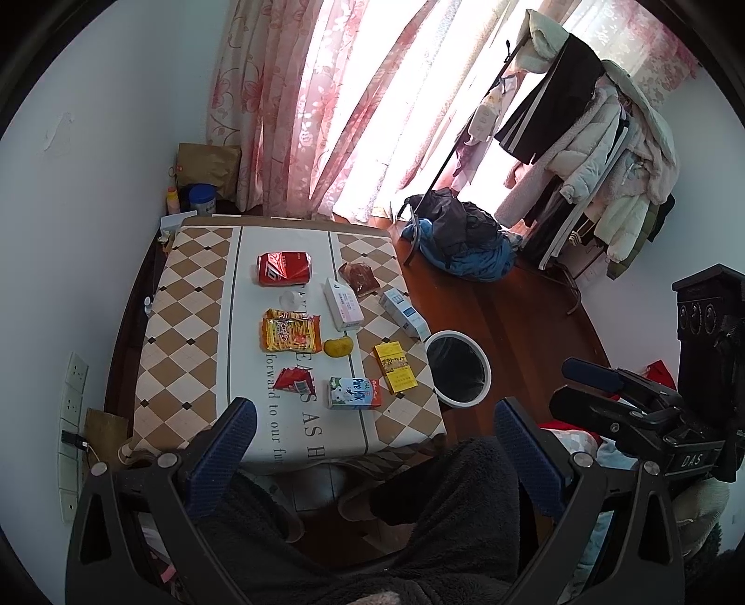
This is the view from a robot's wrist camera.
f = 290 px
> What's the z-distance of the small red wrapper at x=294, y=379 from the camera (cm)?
It's 42.7cm away.
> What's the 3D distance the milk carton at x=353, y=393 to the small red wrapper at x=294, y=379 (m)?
Estimated: 0.097m.
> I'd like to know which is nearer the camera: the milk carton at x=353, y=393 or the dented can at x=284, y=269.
Closer: the milk carton
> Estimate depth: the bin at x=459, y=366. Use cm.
Somewhere near 93.4cm.
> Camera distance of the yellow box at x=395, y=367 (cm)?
Roughly 52.8cm from the viewpoint.
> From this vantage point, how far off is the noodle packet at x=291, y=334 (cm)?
Depth: 49.4cm.
